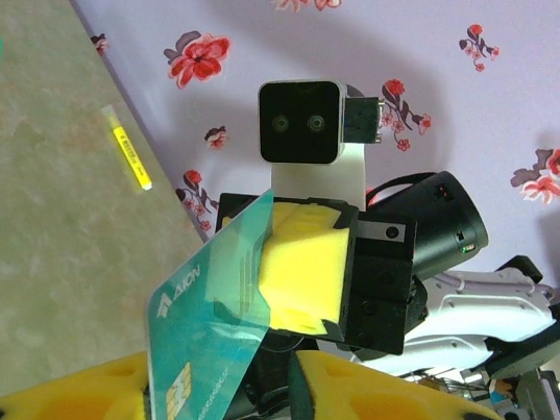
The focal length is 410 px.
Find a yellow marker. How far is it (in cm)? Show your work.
Pixel: (120, 136)
Opposite edges: (106, 108), (148, 188)
Size in pixels = √((148 − 106)² + (188 − 108)²) = 90 px
Physical size ≈ 13.2 cm
Distance = focal length × physical size / size in pixels = 410 × 13.2 / 90 = 60.1 cm
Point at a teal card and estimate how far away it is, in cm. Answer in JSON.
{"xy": [209, 315], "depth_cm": 9.3}
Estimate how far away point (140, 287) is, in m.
0.48
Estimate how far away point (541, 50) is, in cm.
62.0
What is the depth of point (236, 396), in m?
0.44
